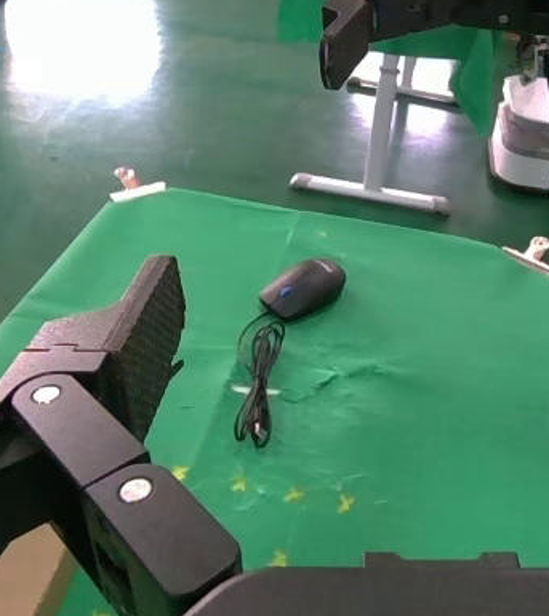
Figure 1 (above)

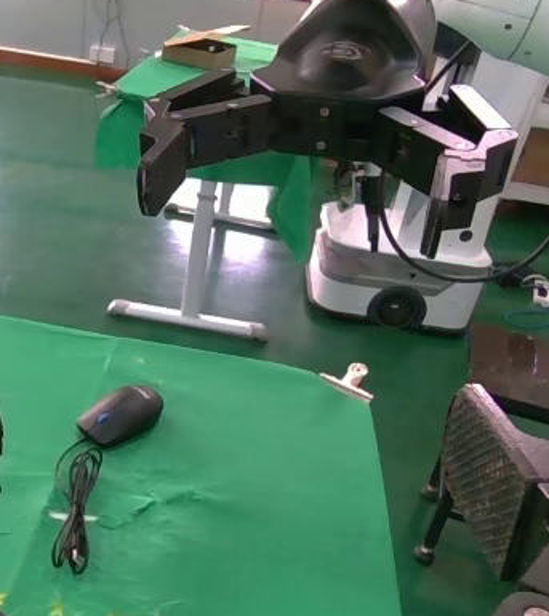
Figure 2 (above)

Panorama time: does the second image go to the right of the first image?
yes
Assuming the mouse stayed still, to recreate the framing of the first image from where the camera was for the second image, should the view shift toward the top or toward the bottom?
toward the bottom
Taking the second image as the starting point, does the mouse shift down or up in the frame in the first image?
up
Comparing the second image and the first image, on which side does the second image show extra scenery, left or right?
right
